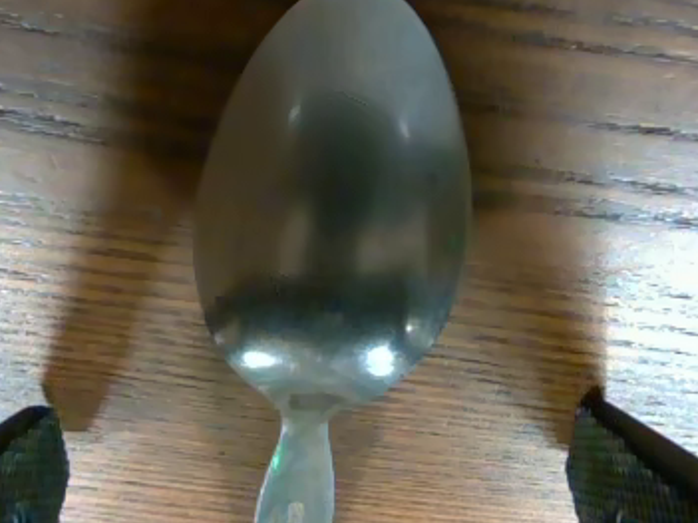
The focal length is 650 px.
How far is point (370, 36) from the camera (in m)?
0.064
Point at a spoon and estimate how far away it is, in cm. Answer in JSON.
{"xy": [335, 177], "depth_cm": 6.6}
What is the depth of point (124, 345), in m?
0.091
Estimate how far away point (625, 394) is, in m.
0.094
